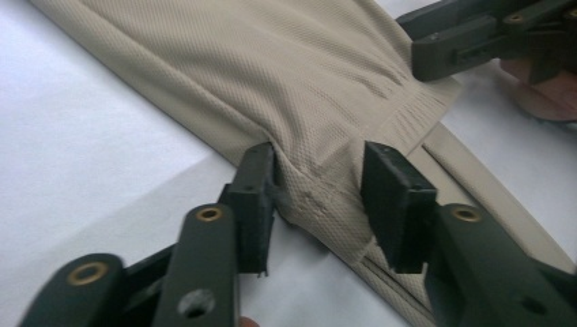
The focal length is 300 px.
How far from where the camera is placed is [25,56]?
0.104 metres

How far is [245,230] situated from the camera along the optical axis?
0.073 m

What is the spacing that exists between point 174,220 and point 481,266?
0.086 m

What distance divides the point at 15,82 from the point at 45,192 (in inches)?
1.67

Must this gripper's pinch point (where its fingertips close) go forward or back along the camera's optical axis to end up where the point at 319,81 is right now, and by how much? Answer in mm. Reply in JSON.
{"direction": "forward", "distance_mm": 23}

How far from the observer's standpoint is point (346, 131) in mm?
120

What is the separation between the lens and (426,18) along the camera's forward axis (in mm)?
197

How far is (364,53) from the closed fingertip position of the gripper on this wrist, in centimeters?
9.0

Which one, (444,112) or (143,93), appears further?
(444,112)

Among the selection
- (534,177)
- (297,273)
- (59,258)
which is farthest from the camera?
(534,177)

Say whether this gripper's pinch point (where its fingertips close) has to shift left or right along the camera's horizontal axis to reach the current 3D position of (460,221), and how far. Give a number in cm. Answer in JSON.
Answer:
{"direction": "right", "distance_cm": 2.9}

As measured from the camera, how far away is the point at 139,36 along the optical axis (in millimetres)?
103

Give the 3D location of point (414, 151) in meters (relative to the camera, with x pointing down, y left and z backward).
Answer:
(-0.006, -0.066, -0.152)

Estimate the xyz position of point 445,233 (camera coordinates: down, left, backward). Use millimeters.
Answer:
(16, -35, -65)

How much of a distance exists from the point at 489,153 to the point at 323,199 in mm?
152

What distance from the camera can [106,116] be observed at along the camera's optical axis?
106mm

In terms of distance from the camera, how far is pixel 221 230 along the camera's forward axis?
6.5cm

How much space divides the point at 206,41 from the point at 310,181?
0.214 feet

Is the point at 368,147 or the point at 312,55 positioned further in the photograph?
the point at 312,55

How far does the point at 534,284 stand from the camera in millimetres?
51

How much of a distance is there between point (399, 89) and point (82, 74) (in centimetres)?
14.7

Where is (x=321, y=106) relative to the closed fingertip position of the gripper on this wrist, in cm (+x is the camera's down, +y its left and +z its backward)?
(-3.0, -0.4, -1.0)

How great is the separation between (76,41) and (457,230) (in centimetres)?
12.7

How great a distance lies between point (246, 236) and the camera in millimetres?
73

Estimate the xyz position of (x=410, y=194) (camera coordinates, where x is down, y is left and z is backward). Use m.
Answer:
(0.008, -0.030, -0.072)

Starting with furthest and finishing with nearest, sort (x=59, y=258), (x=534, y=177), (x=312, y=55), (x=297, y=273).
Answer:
(x=534, y=177) > (x=312, y=55) > (x=297, y=273) > (x=59, y=258)

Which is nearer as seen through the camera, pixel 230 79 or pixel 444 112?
pixel 230 79
